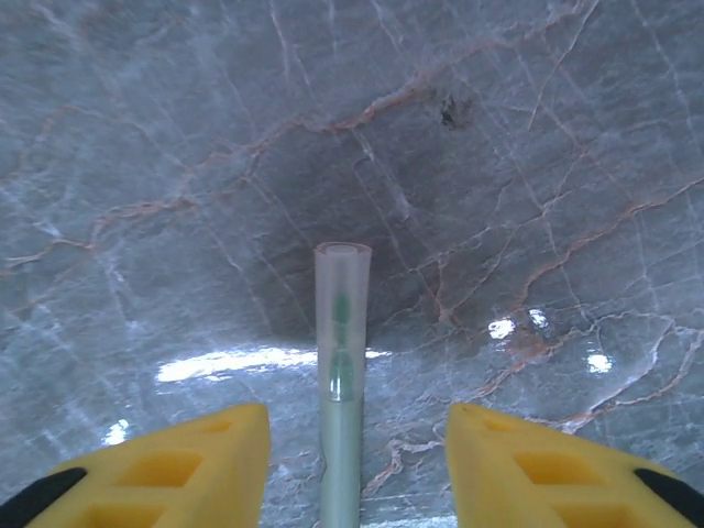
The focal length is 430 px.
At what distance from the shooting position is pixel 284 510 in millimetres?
129

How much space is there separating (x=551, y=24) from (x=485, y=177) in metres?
0.03

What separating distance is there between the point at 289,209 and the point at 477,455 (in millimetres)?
67

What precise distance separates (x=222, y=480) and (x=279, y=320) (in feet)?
0.17

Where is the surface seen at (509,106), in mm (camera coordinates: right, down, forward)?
(34, -35, 96)

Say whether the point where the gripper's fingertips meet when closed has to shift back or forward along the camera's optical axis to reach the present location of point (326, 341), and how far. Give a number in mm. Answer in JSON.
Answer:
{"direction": "forward", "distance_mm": 19}

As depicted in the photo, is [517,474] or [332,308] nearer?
[517,474]

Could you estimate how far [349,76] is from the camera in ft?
0.32

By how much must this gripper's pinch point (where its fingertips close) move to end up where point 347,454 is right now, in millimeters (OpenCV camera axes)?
(-3, 20, 28)

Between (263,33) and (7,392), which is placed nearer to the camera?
(263,33)

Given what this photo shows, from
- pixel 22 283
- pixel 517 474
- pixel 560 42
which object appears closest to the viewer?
pixel 517 474

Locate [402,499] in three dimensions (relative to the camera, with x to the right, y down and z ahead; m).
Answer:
(0.013, 0.071, 0.126)

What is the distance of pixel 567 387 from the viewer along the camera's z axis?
113mm

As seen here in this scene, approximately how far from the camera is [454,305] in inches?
4.29

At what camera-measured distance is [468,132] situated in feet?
0.32

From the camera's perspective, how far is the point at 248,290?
0.11 m

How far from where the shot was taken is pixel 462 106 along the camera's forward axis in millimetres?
96

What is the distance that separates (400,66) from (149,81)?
5.8 centimetres

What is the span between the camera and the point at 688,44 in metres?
0.09

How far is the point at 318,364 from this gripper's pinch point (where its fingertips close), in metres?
0.03

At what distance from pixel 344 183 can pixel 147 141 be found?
0.158 ft

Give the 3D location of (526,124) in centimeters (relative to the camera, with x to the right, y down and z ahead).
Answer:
(3.8, -3.1, 9.7)

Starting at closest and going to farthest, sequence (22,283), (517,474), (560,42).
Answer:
(517,474) → (560,42) → (22,283)

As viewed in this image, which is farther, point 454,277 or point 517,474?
point 454,277

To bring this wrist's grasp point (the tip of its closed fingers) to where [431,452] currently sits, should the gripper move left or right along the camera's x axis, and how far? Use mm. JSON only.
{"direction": "right", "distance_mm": 21}

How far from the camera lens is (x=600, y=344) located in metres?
0.11
